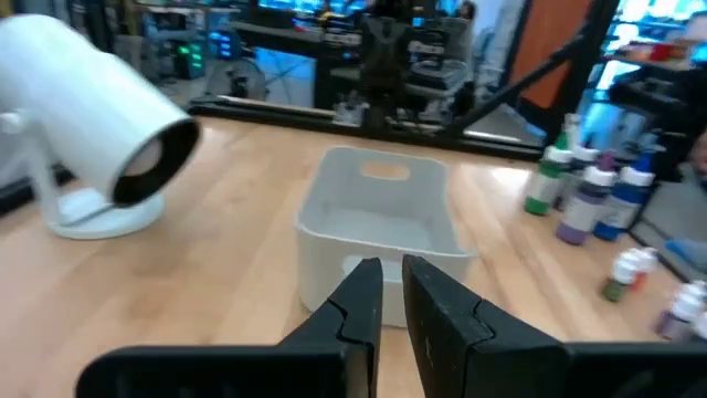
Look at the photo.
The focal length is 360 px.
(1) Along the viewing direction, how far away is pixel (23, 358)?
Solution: 23.2 centimetres
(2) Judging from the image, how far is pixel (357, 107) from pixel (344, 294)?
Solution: 73.8 centimetres
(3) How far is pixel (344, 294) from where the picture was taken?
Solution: 7.8 centimetres
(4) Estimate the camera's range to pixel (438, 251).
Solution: 36.6 centimetres
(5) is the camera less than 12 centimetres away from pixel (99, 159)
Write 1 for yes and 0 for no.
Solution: 0
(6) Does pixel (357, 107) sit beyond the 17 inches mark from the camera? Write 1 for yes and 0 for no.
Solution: 1
